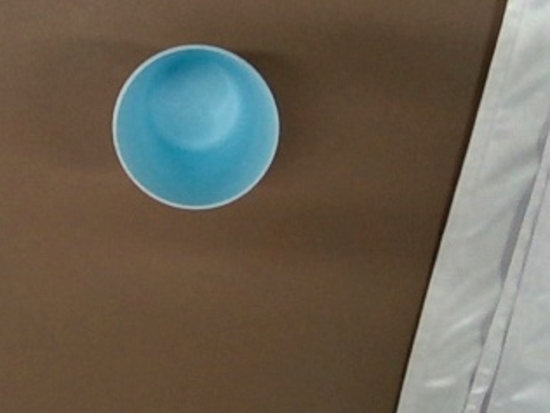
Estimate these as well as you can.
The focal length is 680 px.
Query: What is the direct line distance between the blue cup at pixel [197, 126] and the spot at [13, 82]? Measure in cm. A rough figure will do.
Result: 11 centimeters
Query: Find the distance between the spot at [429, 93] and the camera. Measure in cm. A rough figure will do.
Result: 40 centimeters
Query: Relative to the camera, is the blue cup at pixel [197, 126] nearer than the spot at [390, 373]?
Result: yep
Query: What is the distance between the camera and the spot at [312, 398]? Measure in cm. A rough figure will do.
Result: 45 centimeters
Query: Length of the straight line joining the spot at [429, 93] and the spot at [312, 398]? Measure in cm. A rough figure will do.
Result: 21 centimeters
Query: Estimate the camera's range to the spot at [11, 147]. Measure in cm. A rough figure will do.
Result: 38 centimeters
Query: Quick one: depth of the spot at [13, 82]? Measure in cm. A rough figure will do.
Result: 37 centimeters
